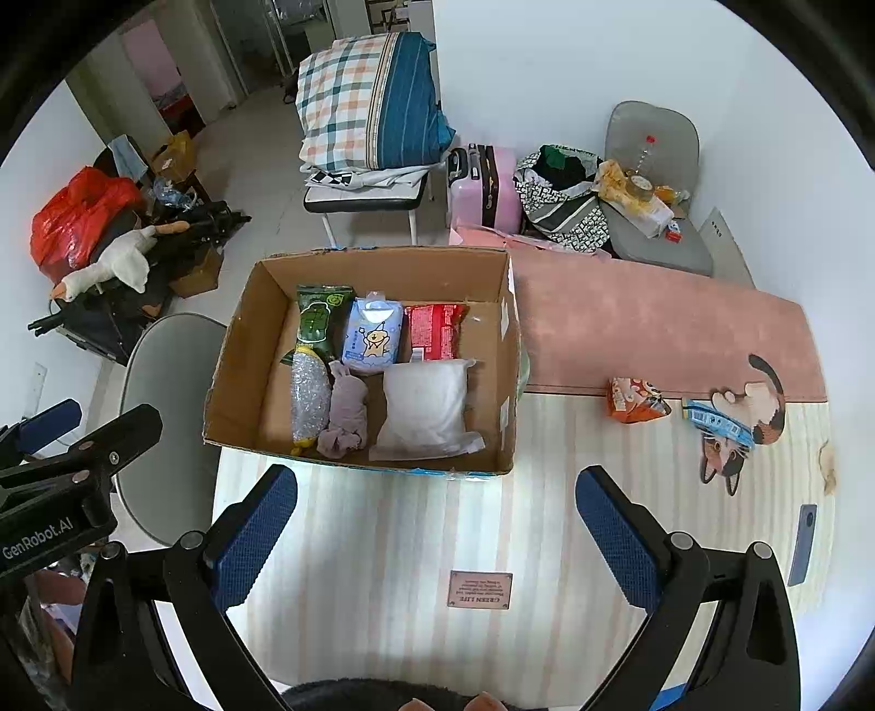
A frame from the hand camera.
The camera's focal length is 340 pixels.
Scanning the image column by column from right to left, which do you reach first, the blue packet seen at x=717, y=424 or the bubble-wrap roll?
(A) the bubble-wrap roll
(B) the blue packet
B
Scanning this image right to left, as in Arabic, would you reach the blue packet seen at x=717, y=424 before or after the centre?
(A) before
(B) after
A
